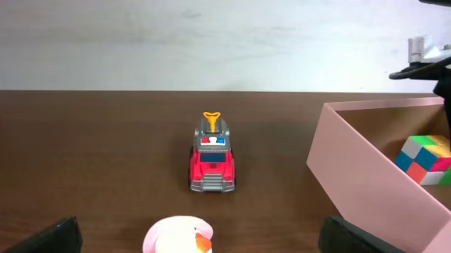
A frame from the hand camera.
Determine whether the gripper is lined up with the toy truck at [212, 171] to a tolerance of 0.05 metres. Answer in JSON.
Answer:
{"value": false}
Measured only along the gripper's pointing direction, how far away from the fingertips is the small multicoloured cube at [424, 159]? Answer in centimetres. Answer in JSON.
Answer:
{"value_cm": 22.5}
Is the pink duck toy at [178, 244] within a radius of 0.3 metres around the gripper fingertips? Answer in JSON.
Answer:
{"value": true}
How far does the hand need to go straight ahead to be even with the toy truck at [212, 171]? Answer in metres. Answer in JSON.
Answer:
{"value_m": 0.203}
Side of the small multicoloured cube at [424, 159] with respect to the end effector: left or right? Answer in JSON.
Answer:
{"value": "right"}
